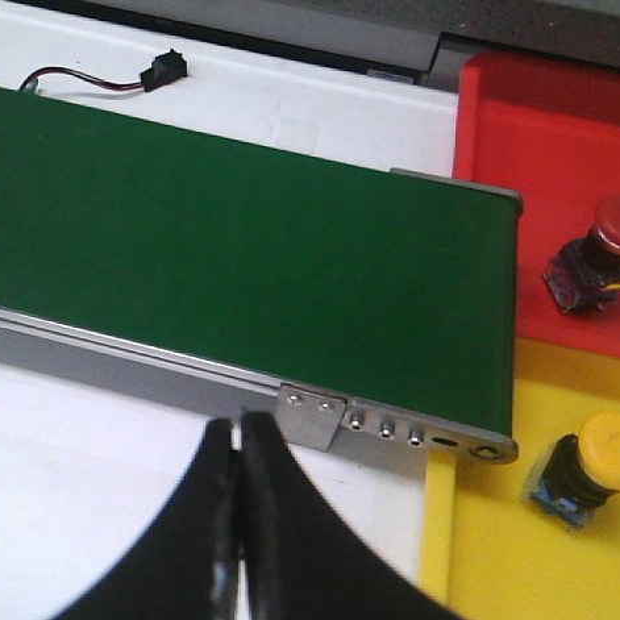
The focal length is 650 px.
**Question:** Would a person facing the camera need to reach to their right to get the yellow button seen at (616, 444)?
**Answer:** no

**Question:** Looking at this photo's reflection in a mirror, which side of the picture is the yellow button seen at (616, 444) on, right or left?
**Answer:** left

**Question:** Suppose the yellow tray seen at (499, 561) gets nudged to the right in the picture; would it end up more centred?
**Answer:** no

